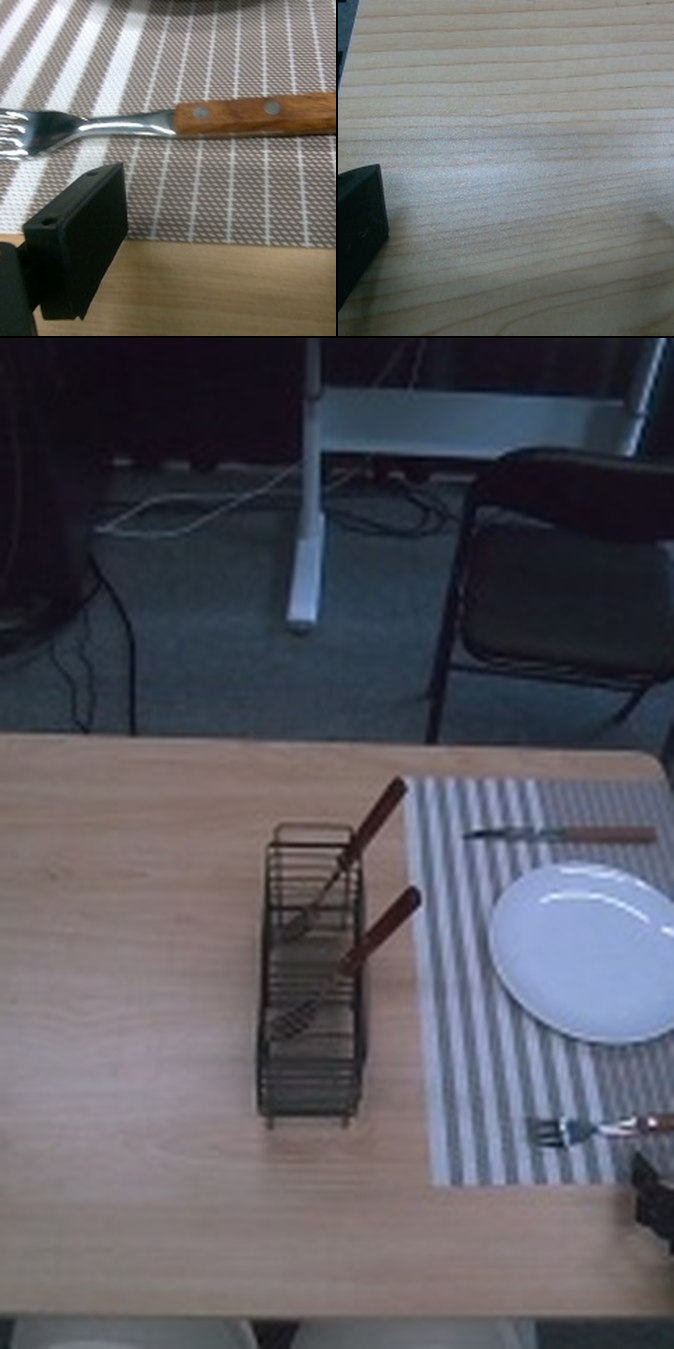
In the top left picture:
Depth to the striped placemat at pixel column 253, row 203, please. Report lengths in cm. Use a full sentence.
Along the camera's viewing axis, the striped placemat at pixel column 253, row 203 is 10.2 centimetres out.
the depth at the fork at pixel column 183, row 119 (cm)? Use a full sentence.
Looking through the camera, the fork at pixel column 183, row 119 is about 11.4 centimetres away.
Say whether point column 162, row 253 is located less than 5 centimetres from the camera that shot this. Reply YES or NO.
NO
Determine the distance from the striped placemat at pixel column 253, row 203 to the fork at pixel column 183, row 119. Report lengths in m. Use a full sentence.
Going straight from the striped placemat at pixel column 253, row 203 to the fork at pixel column 183, row 119 covers 0.040 metres.
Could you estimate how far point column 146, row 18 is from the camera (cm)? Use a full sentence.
Seen from the camera, point column 146, row 18 lies at a depth of 16.5 centimetres.
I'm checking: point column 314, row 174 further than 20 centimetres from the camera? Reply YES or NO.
NO
